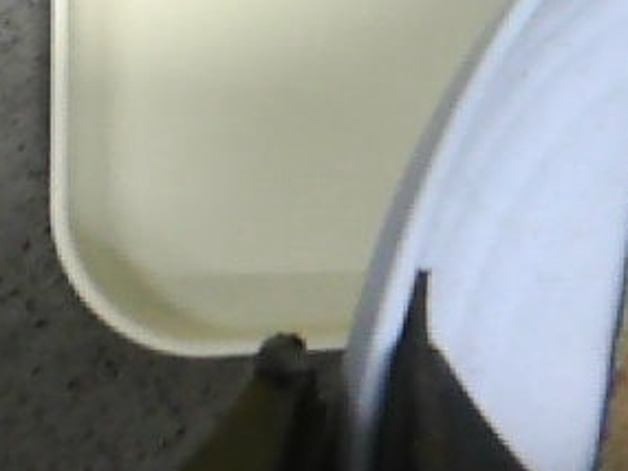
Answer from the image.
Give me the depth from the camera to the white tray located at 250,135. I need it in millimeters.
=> Maybe 269mm.
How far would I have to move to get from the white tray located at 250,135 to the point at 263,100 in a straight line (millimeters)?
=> 10mm
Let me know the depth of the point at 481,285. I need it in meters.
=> It's 0.158m away.
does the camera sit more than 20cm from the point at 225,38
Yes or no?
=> yes
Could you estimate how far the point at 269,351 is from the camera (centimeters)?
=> Roughly 12.0cm.
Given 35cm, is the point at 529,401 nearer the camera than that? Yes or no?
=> yes
